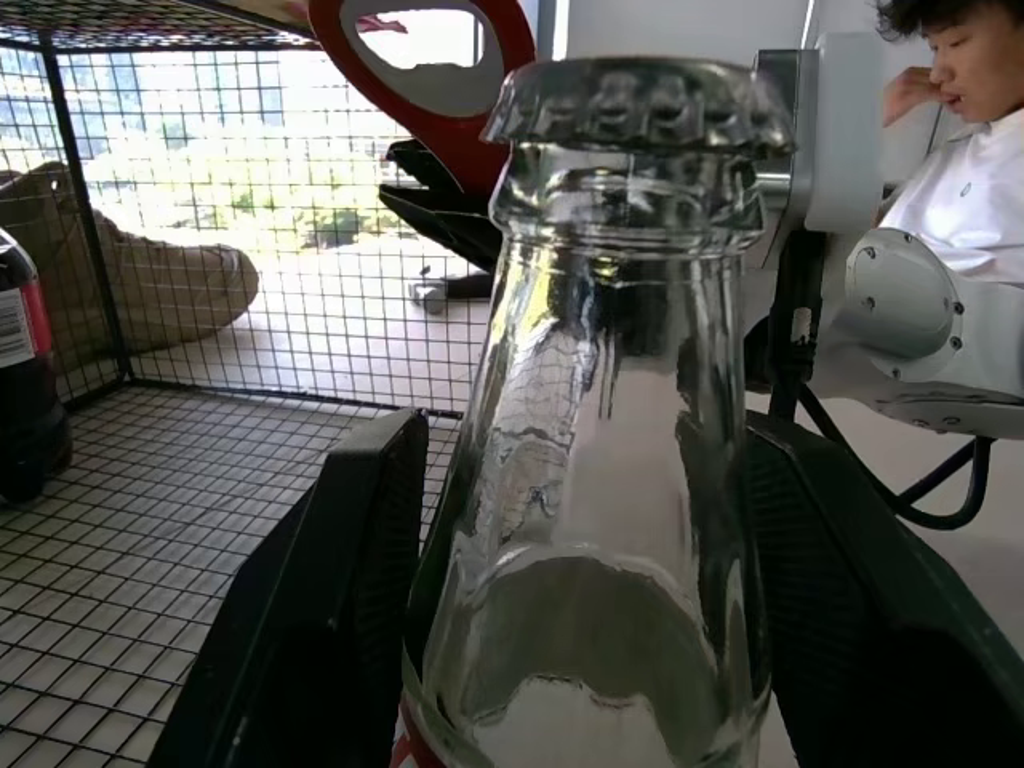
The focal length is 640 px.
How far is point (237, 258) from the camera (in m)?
0.531
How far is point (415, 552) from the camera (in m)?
0.083
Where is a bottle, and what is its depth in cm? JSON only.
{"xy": [34, 416], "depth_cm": 27.8}
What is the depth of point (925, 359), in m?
0.243
